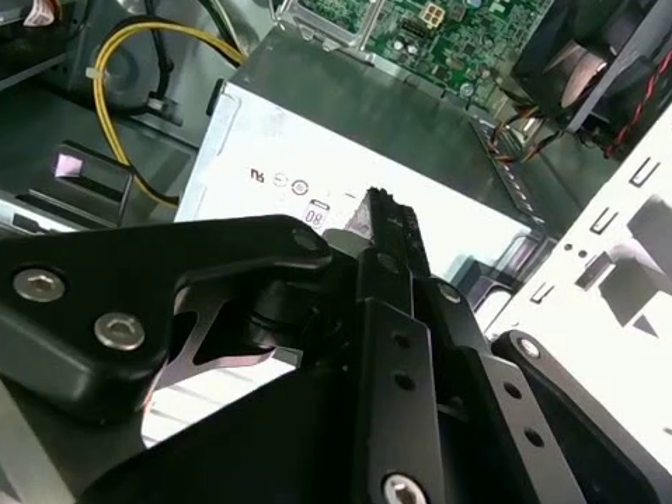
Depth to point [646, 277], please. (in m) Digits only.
0.388
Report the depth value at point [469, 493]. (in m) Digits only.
0.077
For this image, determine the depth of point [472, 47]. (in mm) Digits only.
323
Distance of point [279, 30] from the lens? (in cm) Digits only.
30.8
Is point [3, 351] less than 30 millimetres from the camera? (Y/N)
N
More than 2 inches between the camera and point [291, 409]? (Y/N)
Y
